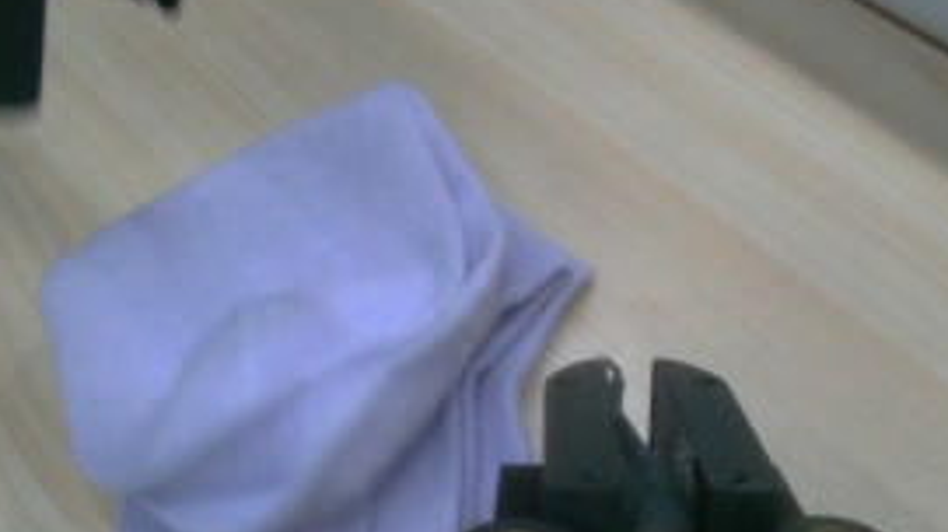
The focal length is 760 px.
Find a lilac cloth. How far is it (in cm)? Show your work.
Location: (299, 323)
Edges: (114, 494), (553, 247)
Size in pixels = sqrt((553 - 114)**2 + (494 - 247)**2) = 504 px
Real size ~ 9.7 cm
Depth = focal length * real size / size in pixels = 760 * 9.7 / 504 = 14.6 cm
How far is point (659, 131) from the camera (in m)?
0.181
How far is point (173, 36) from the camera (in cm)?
21.0
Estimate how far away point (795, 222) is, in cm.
16.7
